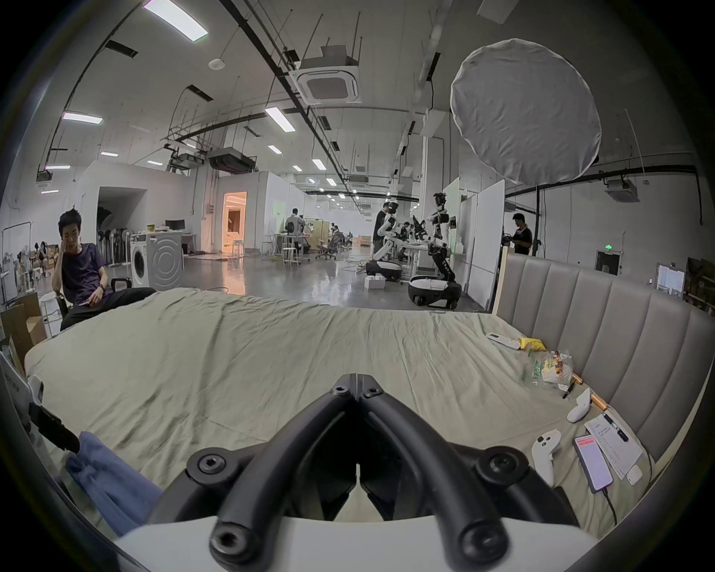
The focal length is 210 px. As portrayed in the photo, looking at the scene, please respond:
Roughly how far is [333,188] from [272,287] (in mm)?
5485

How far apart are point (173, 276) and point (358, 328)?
105.26 inches

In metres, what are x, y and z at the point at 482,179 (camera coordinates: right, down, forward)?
(4.437, -3.807, 6.054)

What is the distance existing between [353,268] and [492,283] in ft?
11.628

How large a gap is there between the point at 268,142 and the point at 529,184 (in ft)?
26.387

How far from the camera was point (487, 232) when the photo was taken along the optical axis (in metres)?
2.594

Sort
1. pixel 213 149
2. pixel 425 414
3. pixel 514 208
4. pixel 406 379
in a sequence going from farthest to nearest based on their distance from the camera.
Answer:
1. pixel 514 208
2. pixel 213 149
3. pixel 406 379
4. pixel 425 414

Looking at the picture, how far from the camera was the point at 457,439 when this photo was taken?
30.5 centimetres

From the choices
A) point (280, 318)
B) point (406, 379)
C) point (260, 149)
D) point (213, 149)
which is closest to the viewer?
point (406, 379)

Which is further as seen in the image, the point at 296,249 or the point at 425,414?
the point at 296,249

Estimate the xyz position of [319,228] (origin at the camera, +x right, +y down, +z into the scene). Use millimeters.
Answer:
(-1284, -1928, 6847)

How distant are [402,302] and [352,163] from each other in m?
6.719

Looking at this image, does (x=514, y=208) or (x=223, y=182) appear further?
(x=514, y=208)

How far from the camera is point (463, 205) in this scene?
3.641 metres

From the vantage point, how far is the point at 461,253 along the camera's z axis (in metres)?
3.441

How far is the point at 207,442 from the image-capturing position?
23.6 cm

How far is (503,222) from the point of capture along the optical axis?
2122 millimetres

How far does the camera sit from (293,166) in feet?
22.913

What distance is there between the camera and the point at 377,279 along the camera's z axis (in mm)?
3462

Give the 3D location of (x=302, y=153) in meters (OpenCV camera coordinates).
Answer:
(-2.041, -4.854, 6.590)

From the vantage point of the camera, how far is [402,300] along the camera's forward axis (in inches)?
115.81

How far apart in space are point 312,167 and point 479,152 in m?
7.543
